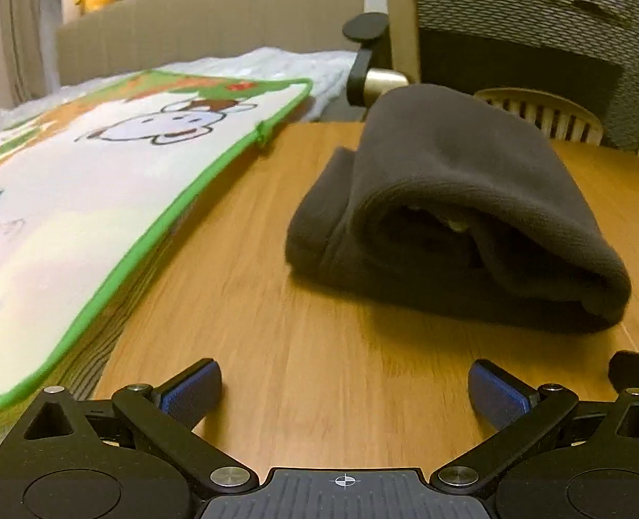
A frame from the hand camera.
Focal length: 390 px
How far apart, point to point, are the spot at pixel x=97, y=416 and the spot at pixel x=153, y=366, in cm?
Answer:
It's about 8.3 cm.
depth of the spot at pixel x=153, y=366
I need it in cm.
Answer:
It's about 16.2 cm away.
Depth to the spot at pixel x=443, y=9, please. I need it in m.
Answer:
0.423 m.
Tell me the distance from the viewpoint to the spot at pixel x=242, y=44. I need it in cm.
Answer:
It's about 118.5 cm away.
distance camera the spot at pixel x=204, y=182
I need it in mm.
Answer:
266 mm, roughly.
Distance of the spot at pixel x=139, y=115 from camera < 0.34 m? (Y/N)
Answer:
N
